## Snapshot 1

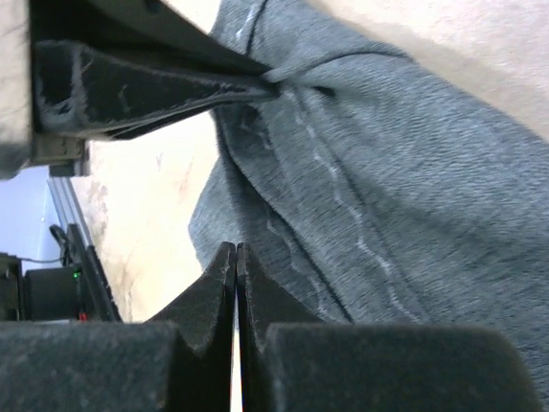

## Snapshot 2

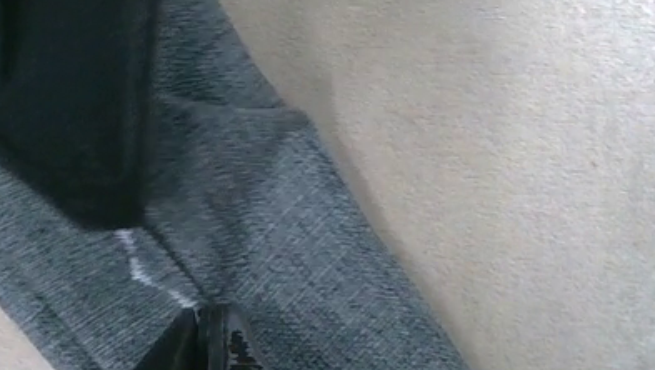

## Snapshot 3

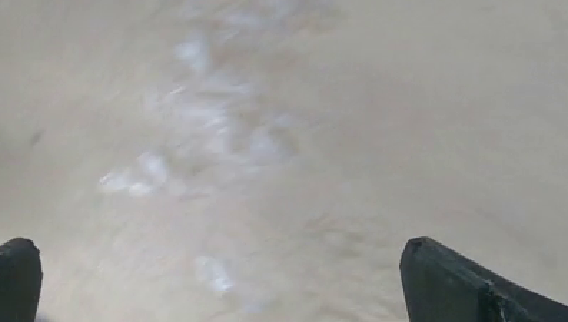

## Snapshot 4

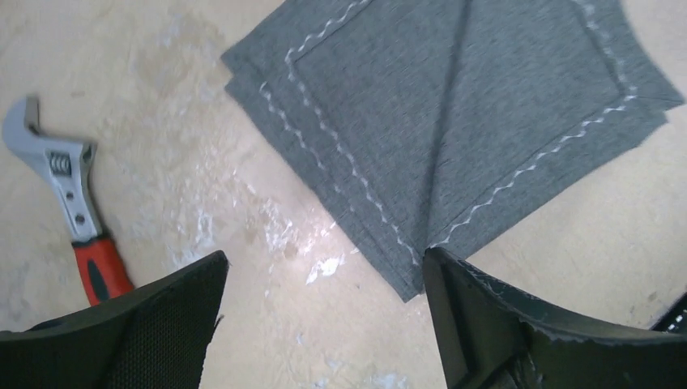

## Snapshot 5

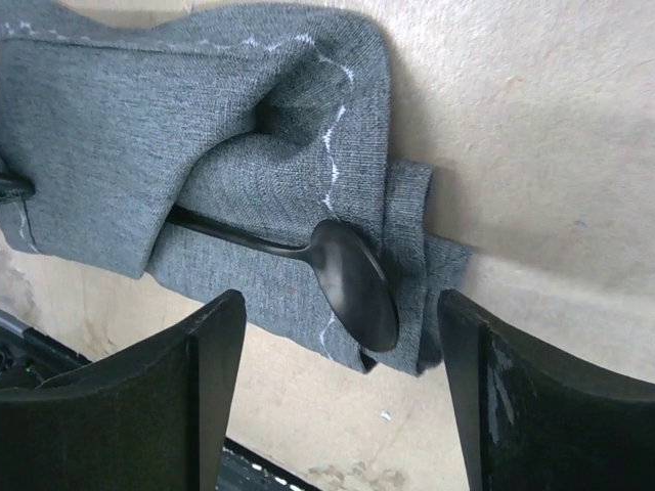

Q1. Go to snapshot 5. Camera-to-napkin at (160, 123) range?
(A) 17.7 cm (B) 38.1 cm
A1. (A) 17.7 cm

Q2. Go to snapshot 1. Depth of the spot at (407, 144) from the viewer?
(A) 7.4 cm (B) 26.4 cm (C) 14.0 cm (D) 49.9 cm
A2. (C) 14.0 cm

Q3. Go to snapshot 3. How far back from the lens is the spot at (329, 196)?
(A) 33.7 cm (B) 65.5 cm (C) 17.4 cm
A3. (A) 33.7 cm

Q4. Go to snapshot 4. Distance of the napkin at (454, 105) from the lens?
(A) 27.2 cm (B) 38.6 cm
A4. (A) 27.2 cm

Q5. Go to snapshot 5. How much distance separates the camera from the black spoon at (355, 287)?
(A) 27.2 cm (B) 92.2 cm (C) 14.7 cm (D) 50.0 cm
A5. (C) 14.7 cm

